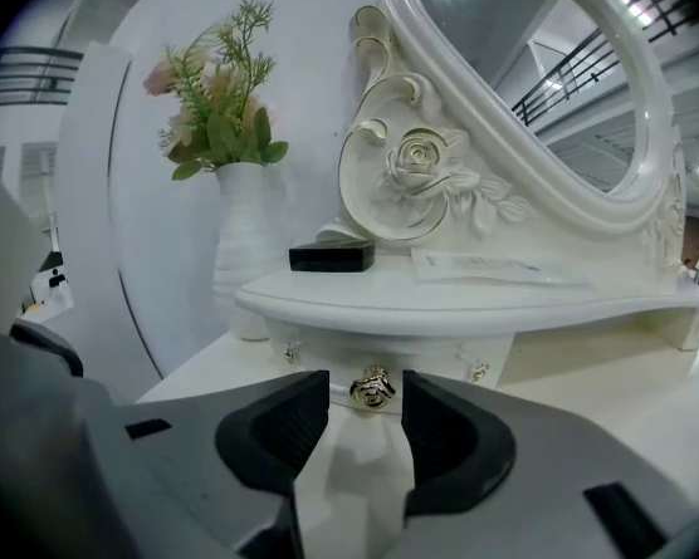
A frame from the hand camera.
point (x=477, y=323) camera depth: 7.3 cm
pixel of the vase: (x=247, y=239)
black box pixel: (x=330, y=258)
